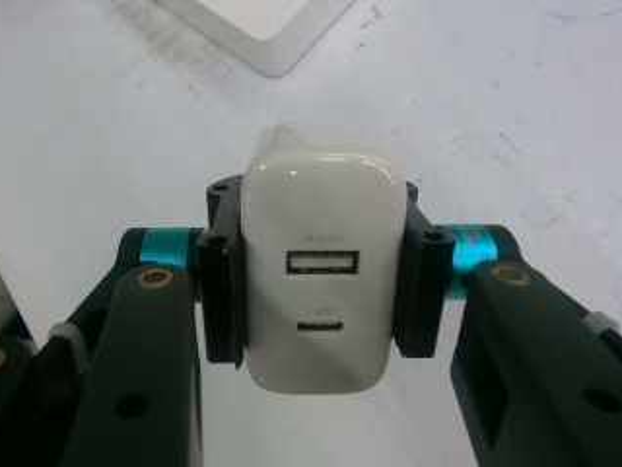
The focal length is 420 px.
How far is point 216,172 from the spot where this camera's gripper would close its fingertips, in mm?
118

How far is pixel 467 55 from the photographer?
0.714ft

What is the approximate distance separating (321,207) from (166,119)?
17.3 centimetres

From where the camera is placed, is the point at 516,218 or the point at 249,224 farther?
the point at 516,218

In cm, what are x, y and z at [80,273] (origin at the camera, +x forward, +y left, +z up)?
(20.6, 11.8, -2.0)

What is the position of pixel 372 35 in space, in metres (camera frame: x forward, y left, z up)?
(0.226, -0.032, 0.104)

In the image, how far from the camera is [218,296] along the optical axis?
8.4cm

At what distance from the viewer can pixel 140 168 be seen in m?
0.22

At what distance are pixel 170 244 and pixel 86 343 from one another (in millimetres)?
26

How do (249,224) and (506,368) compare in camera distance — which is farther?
(249,224)

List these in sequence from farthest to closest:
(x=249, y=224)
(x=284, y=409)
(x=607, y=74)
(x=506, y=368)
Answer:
(x=607, y=74) > (x=284, y=409) > (x=249, y=224) > (x=506, y=368)

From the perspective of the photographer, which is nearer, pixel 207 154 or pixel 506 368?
pixel 506 368

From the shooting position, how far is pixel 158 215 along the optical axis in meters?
0.21

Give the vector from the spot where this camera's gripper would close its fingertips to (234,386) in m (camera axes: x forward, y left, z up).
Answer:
(0.073, 0.033, -0.062)

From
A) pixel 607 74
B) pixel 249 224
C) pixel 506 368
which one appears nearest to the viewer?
pixel 506 368

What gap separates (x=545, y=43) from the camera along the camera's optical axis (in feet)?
0.71

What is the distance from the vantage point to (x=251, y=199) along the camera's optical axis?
84 mm

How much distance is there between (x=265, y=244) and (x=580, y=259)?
15.8cm

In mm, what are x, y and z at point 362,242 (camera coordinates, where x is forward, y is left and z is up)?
(88, -10, -2)

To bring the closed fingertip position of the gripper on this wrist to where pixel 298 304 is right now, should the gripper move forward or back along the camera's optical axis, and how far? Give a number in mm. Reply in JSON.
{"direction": "back", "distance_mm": 20}

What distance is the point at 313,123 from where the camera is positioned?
0.710 ft

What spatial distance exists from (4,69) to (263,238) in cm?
26.4

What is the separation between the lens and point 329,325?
95mm

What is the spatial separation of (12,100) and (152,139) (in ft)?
0.33

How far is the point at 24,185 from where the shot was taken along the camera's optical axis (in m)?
0.22

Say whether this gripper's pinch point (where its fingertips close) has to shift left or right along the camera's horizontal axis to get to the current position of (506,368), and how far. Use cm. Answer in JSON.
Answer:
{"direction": "right", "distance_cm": 3.0}

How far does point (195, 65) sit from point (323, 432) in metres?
0.20
